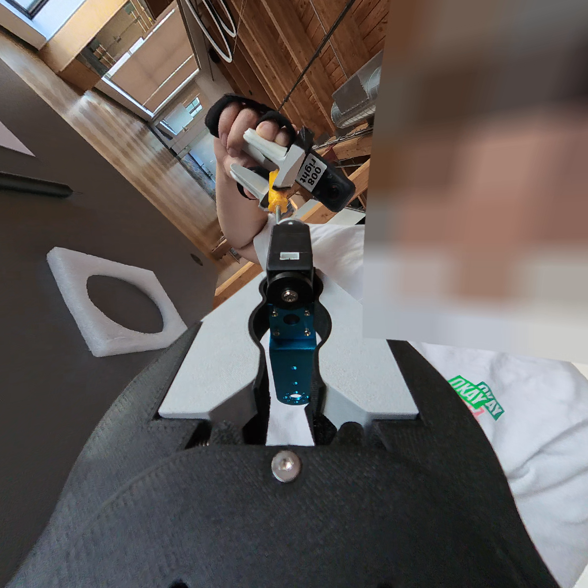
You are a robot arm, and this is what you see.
Give me the depth of pixel (263, 356). That's 8.0 cm.
is pixel (73, 366) nearer to camera compared to pixel (277, 449) No.
Depth of pixel (325, 17) from the viewer? Looks like 275.6 cm.
Report the depth value at pixel (50, 95). The camera is 341.6 cm from pixel (50, 95).
How far apart are pixel (325, 17) and pixel (277, 449) in real space, point to point? About 414.6 cm.
Find the distance between pixel (316, 276) and the camera. About 12.3 cm from the camera.
How far away from the viewer does pixel (352, 110) sit? That's 278.1 cm.
Based on this photo, what's the distance between pixel (352, 110) and pixel (316, 276)? It's about 342.3 cm.
